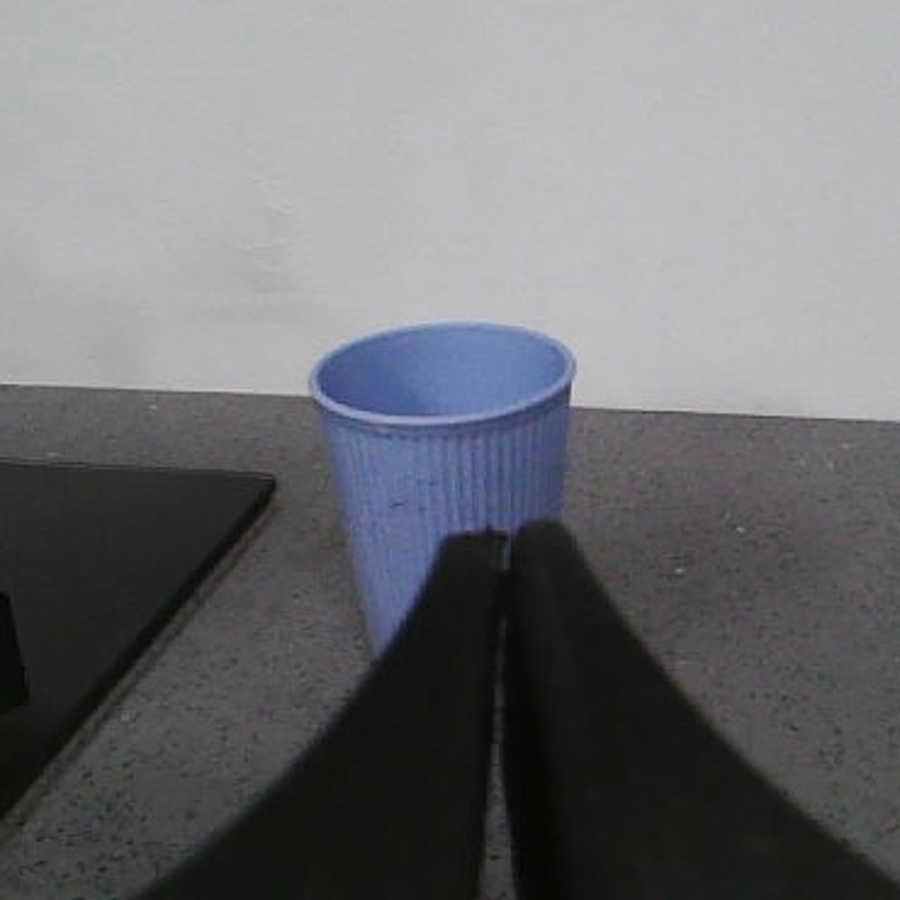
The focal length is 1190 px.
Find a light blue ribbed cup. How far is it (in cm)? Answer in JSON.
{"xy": [434, 387], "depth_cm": 40.3}
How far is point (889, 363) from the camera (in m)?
0.56
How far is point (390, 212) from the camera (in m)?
0.58
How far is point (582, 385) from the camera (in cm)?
59.6
